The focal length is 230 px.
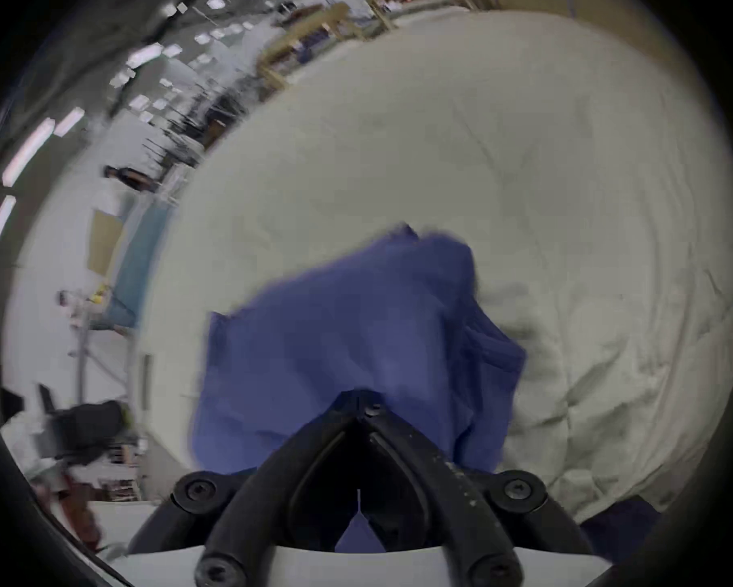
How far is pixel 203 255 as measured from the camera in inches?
13.43

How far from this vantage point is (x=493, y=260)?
0.432 ft

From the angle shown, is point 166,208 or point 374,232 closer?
point 374,232

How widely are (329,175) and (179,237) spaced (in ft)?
1.753

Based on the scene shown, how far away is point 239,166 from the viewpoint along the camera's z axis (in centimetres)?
41.6

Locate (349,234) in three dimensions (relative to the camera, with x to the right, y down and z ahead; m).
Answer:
(-0.015, -0.051, 0.193)

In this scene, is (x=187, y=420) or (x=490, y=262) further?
(x=187, y=420)

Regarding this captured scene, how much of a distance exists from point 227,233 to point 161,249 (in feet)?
1.882

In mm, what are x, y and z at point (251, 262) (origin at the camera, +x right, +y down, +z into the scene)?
(-137, -38, 251)

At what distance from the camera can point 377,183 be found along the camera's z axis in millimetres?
198

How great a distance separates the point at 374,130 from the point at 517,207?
0.191 metres

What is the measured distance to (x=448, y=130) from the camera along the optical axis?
0.181m

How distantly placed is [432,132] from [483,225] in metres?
0.126

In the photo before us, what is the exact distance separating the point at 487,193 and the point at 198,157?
18.188ft

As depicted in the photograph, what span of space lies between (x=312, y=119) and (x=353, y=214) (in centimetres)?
28.2

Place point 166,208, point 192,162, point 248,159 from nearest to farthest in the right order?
point 248,159 < point 166,208 < point 192,162

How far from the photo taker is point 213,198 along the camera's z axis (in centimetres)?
42.4

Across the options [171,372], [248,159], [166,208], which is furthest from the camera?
[166,208]

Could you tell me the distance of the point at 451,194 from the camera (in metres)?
0.160

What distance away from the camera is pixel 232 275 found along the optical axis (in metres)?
0.266

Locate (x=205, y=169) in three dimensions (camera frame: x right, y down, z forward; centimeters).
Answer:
(-59.5, -46.3, 63.3)

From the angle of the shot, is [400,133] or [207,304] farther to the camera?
[207,304]

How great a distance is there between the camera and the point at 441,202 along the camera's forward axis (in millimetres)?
162
